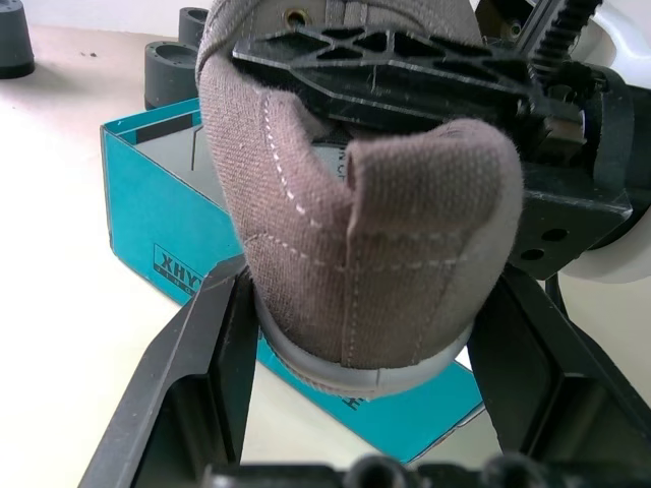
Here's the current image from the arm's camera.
**Question:** Depth of the box at (164, 228) from the viewer, in centimetres?
**Answer:** 22.1 centimeters.

**Question:** Tell me the distance between the camera and the surface at (361, 297). I need it in centimetres.
**Answer:** 6.1 centimeters.

**Question:** Is the surface at (213, 449) nearer than 10 centimeters to the camera or not? Answer yes or no.
**Answer:** Yes.

**Question:** Does the camera see the surface at (213, 134) from a shorter distance than the surface at (388, 173)? Answer yes or no.
**Answer:** No.

**Question:** How far does the surface at (452, 168) lie from the point of view of this shot, in centimetres?
**Answer:** 5.3 centimeters.

**Question:** depth check: the surface at (164, 268) vs the surface at (485, 313), which is farther
**Answer:** The surface at (164, 268).

